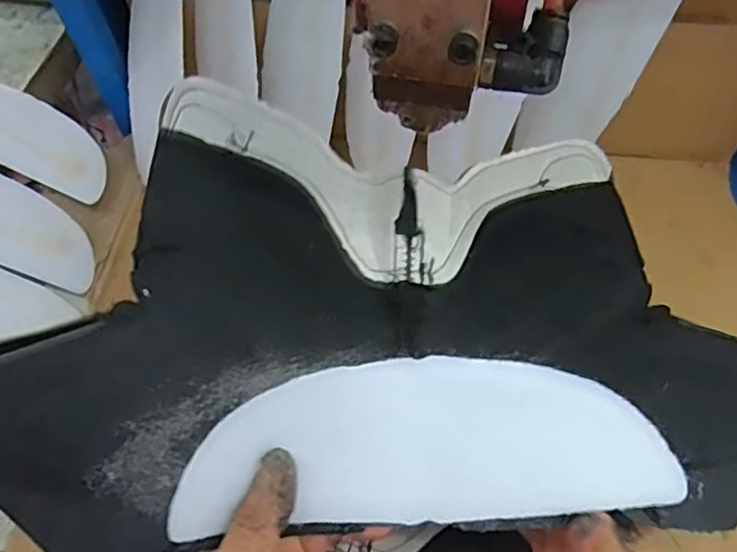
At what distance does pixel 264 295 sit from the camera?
0.30 meters

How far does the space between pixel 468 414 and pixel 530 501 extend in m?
0.05

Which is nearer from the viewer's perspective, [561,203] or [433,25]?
[433,25]

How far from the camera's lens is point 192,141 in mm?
294

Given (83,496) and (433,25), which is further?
(83,496)

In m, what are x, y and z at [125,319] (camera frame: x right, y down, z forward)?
(-0.101, 0.018, 0.270)

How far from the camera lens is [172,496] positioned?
265 millimetres

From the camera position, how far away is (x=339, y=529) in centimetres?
29.0

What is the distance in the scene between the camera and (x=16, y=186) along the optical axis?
0.60m

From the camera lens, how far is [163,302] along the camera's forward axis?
0.28 metres

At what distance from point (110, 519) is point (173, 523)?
0.95 inches

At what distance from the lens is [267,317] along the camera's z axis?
0.968 feet

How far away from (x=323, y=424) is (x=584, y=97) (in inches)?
13.91

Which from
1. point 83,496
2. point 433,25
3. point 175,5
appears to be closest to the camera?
point 433,25

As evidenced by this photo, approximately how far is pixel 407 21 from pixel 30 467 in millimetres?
216

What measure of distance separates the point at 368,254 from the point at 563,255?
0.10 m

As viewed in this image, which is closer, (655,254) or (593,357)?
(593,357)

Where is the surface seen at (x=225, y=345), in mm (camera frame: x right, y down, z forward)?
(-63, 31, 284)

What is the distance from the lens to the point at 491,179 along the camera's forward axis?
0.35 metres

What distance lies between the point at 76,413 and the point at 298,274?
0.11 m

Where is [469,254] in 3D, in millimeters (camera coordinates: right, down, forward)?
(53, -11, 333)

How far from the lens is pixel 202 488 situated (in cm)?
26.8

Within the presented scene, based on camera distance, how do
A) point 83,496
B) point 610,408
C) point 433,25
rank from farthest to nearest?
point 610,408
point 83,496
point 433,25
